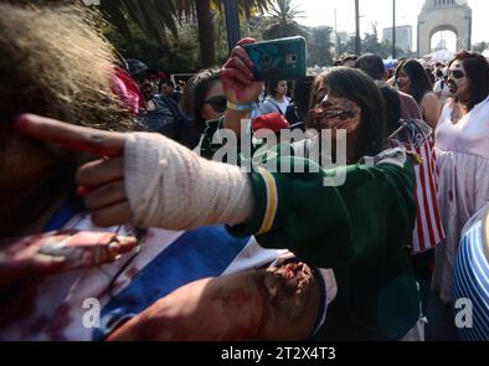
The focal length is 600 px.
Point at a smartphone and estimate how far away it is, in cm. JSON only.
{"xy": [278, 58], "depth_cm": 154.0}
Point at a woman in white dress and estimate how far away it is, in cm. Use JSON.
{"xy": [469, 154], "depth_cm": 279.4}
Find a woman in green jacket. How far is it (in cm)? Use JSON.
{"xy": [276, 200], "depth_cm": 100.6}
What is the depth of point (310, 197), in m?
1.037
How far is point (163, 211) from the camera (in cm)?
90.3
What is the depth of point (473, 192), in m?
2.811
